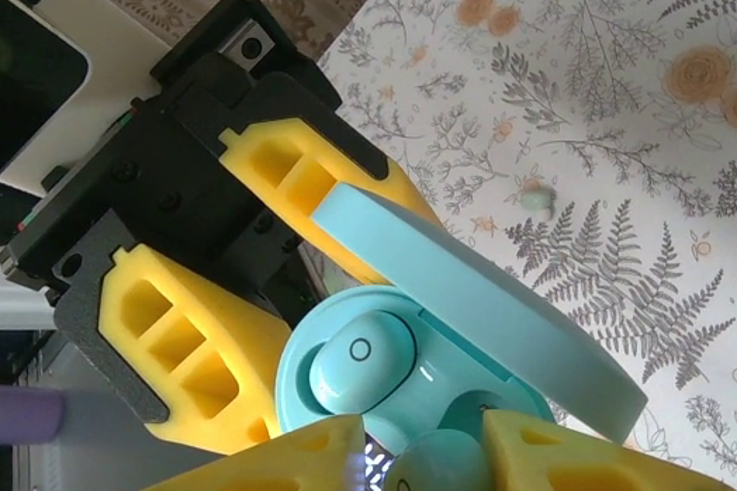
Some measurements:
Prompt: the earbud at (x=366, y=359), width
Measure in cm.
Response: 1.5 cm

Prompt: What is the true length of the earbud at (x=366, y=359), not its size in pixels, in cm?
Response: 2.1 cm

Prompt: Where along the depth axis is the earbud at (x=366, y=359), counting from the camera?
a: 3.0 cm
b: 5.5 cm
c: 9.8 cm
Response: c

